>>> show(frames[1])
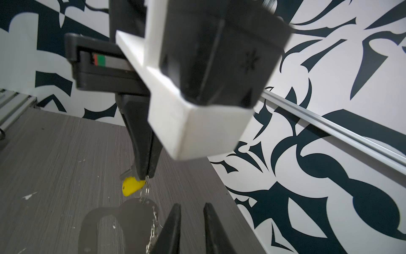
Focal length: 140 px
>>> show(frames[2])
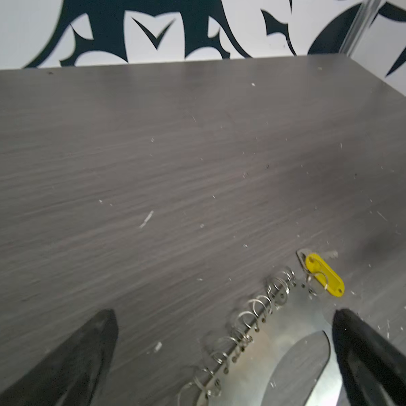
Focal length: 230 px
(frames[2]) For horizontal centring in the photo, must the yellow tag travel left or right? left
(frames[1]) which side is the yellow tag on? left
